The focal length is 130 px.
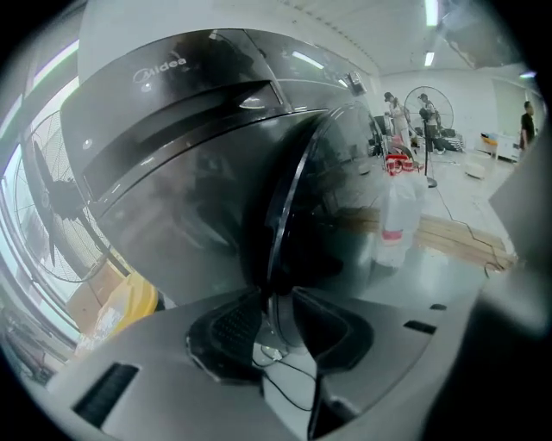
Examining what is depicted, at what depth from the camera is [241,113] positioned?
0.090 metres

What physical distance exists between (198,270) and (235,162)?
10.7 centimetres

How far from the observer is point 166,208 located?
0.082 meters

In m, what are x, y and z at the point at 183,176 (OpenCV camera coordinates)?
(-0.070, -0.035, 0.083)

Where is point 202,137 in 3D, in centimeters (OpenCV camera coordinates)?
(-5.6, -6.5, 8.1)

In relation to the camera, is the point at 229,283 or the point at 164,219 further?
the point at 229,283

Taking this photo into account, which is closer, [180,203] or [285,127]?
[180,203]

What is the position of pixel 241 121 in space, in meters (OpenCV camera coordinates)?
(-0.029, -0.087, 0.093)

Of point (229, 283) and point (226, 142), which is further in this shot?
point (229, 283)

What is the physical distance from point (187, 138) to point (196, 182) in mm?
35

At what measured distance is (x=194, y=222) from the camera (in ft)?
0.322

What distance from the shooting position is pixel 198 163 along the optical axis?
8.7 cm

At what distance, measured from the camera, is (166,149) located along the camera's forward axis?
7.0 cm

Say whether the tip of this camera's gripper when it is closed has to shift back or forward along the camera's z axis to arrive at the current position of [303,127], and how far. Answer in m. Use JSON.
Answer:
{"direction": "forward", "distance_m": 0.021}

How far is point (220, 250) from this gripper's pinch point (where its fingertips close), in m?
0.067

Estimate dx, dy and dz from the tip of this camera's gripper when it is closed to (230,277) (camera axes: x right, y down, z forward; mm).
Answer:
(-58, 10, 24)

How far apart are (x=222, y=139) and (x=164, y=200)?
66 mm

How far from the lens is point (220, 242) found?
0.383 feet

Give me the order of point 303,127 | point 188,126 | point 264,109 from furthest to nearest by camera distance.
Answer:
point 303,127 > point 264,109 > point 188,126

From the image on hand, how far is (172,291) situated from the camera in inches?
3.91

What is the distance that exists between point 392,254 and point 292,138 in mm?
721

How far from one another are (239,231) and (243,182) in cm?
4.8

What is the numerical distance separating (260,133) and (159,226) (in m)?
0.119

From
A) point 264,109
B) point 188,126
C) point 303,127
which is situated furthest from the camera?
point 303,127

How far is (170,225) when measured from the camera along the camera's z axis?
3.43 inches

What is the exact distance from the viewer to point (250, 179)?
0.381 ft

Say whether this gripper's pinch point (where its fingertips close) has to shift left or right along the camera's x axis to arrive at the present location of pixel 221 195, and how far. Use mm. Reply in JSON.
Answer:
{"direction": "left", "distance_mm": 54}
